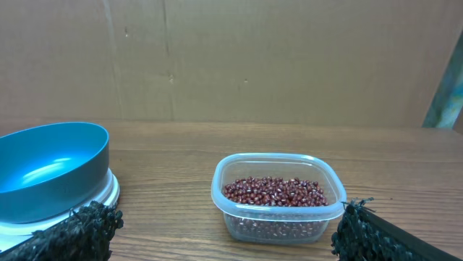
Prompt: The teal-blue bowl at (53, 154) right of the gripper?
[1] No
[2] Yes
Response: 1

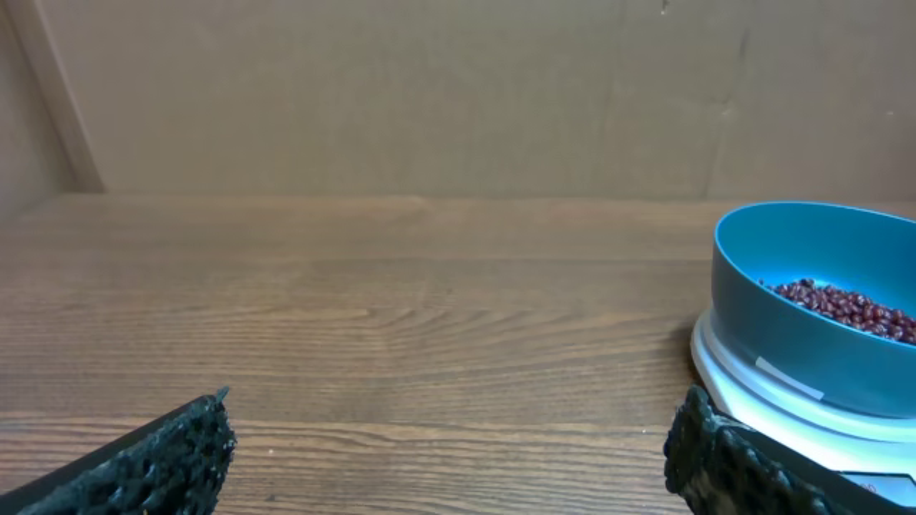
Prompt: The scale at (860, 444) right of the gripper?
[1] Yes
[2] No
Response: 1

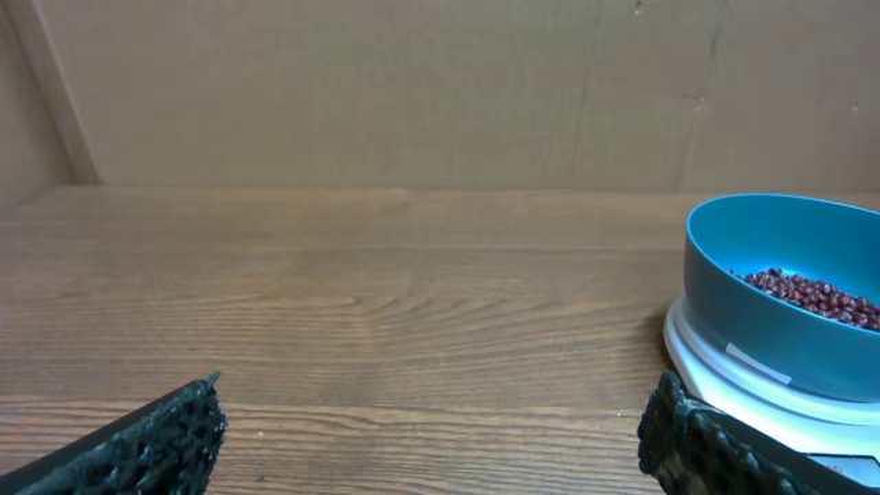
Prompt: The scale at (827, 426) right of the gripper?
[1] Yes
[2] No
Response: 1

